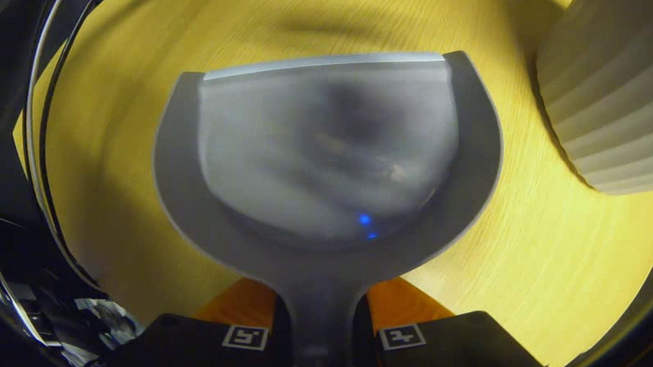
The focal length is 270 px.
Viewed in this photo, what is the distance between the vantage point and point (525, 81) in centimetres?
13.5

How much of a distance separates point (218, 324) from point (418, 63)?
0.196 metres

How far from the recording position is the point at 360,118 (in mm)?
162

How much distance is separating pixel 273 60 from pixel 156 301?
0.766 ft

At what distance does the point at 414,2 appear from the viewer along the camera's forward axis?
5.83 inches

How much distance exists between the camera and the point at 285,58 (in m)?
0.156

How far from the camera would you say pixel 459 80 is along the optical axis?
14.7 cm

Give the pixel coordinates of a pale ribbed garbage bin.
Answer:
(625, 91)

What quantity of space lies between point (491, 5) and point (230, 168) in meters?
0.270

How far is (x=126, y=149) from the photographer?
0.553ft

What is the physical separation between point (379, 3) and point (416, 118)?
0.351ft

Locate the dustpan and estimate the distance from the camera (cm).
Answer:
(327, 158), 16.4 cm

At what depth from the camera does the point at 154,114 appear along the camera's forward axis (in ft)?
0.546

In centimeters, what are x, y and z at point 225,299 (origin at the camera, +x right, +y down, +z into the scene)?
(-4.6, 6.4, 10.5)

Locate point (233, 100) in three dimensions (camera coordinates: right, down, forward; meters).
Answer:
(-0.066, -0.065, 0.167)

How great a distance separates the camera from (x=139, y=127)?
167 mm
